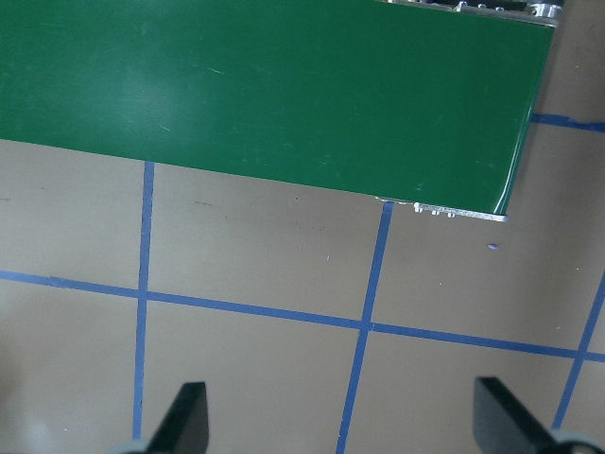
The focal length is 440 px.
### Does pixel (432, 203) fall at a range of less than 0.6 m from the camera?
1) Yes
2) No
1

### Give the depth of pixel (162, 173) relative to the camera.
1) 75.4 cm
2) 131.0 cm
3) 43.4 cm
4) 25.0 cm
3

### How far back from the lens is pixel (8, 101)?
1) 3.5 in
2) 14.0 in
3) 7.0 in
2

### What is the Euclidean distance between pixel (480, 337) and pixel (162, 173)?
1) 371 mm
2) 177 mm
1

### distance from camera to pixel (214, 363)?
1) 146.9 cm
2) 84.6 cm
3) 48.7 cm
3

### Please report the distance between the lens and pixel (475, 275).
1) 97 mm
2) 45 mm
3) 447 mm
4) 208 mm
3

